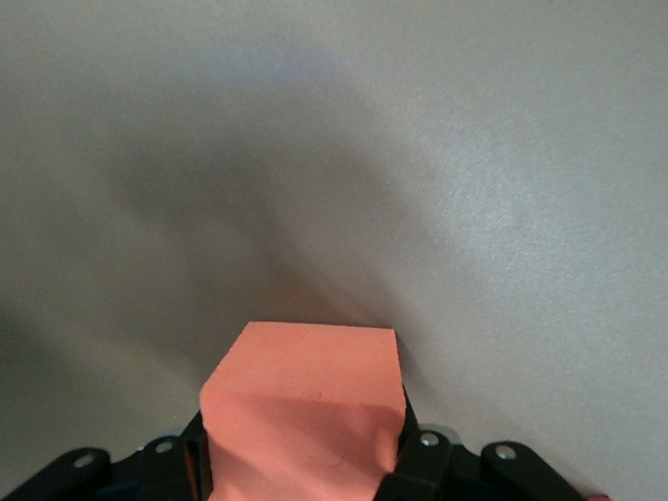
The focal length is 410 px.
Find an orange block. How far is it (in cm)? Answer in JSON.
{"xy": [303, 402], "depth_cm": 11.6}
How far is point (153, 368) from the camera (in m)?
0.184
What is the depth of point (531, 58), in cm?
14.5
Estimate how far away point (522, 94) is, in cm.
14.7
